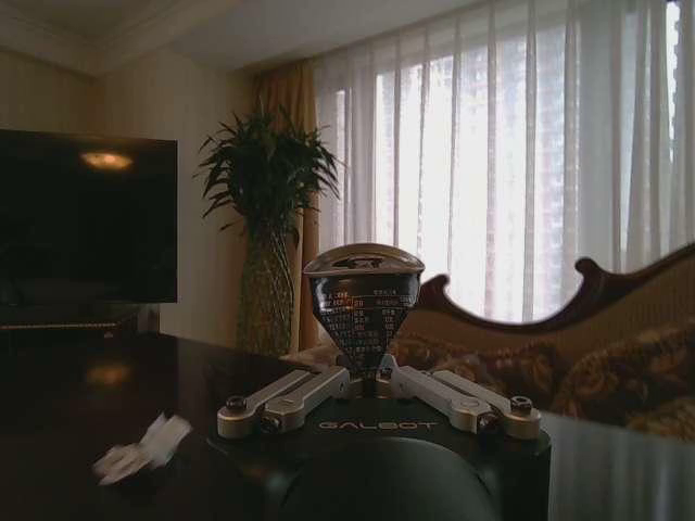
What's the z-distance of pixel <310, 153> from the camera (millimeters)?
About 2130 millimeters
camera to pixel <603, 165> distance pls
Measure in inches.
About 76.6 inches
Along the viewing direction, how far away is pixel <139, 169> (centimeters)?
About 234.0 centimeters
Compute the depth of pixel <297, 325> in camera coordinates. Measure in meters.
About 2.812 meters
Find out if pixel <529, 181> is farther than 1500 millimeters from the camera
Yes
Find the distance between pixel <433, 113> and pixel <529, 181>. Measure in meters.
About 0.681 meters
